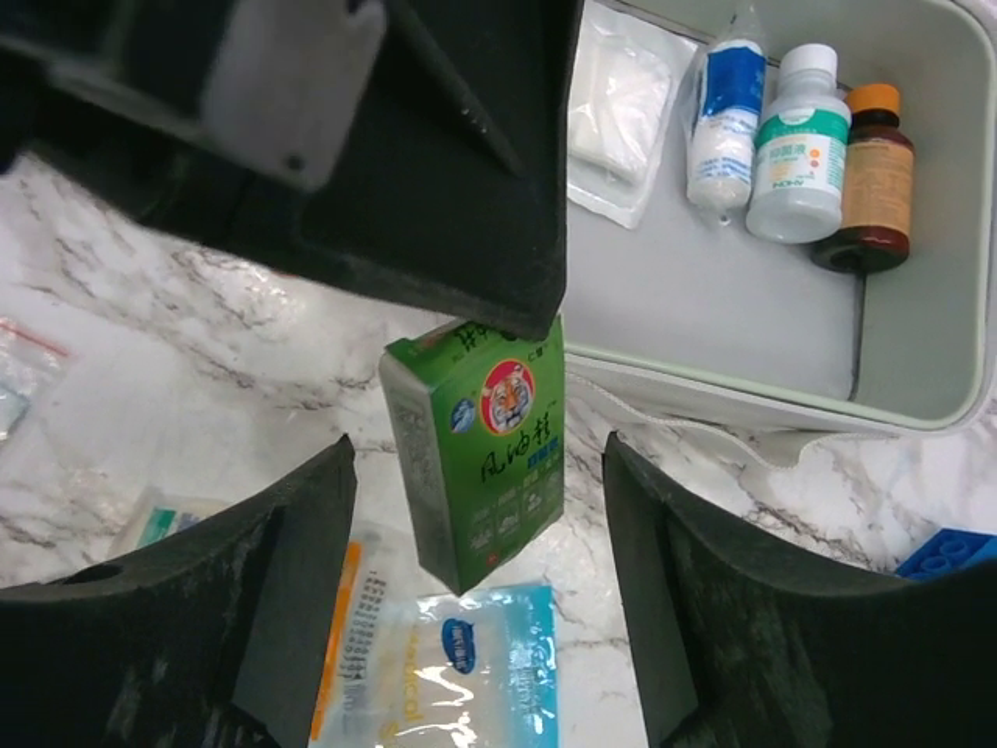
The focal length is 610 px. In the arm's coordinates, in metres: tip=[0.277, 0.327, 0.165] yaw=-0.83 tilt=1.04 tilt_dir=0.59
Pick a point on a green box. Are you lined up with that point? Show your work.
Green box: at (472, 393)
Going straight down, the gripper lands at: (477, 458)
Gap right in the image ~ -0.010 m
Gap up in the image ~ 0.010 m
Image right, in the arm's axes = (cos(yaw), sin(yaw)) = (cos(-0.83), sin(-0.83)) = (0.675, -0.738)
Image up, in the arm's axes = (-sin(yaw), cos(yaw)) = (0.738, 0.675)
Move = gap right * image right + gap up * image up = -0.010 * (0.675, -0.738) + 0.010 * (0.738, 0.675) = (0.001, 0.014) m
Target = tip + move = (0.277, 0.327) + (0.001, 0.014) = (0.278, 0.341) m
Length of the move = sqrt(0.001**2 + 0.014**2) = 0.014 m
Lined up (within 0.02 m)? 0.014 < 0.02, so yes
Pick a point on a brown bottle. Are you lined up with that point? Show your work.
Brown bottle: at (870, 242)
Going straight down, the gripper lands at: (477, 458)
Gap right in the image ~ 0.229 m
Gap up in the image ~ 0.111 m
Image right, in the arm's axes = (cos(yaw), sin(yaw)) = (cos(-0.83), sin(-0.83)) = (0.675, -0.738)
Image up, in the arm's axes = (-sin(yaw), cos(yaw)) = (0.738, 0.675)
Move = gap right * image right + gap up * image up = 0.229 * (0.675, -0.738) + 0.111 * (0.738, 0.675) = (0.236, -0.094) m
Target = tip + move = (0.277, 0.327) + (0.236, -0.094) = (0.513, 0.233) m
Length of the move = sqrt(0.236**2 + (-0.094)**2) = 0.254 m
Lined up (within 0.02 m)? 0.254 >= 0.02, so no
